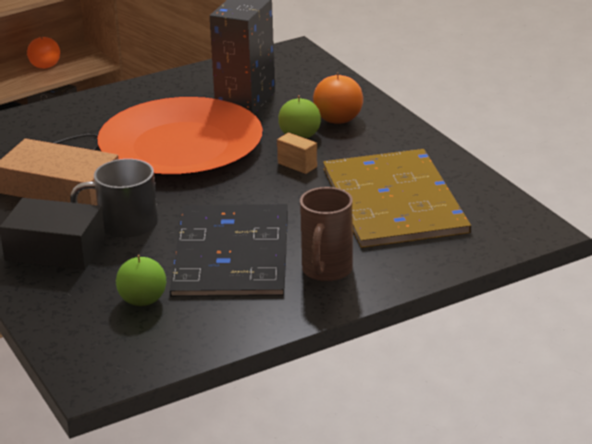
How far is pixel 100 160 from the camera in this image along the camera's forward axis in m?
2.11

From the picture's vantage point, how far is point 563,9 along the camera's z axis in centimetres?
505.4

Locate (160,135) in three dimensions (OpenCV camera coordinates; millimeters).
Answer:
(-215, -137, 2267)

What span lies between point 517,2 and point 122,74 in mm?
2212

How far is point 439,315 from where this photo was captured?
3465 millimetres

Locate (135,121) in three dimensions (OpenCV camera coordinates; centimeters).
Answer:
(-25.7, -16.1, 229.2)

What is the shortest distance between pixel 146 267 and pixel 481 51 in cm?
310.7

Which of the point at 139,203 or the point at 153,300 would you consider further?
the point at 139,203

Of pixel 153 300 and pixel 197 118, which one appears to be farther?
pixel 197 118

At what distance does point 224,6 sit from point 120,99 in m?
0.25

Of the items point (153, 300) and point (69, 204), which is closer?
point (153, 300)

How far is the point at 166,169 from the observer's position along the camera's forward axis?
2152 millimetres

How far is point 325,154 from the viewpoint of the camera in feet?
7.25

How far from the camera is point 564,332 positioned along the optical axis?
339.4 cm

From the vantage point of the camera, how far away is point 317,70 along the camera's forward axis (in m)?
2.47

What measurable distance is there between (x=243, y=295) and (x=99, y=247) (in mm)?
240

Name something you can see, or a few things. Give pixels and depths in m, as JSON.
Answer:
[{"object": "book", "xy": [397, 198], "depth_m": 2.062}]

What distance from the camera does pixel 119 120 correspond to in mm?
2283
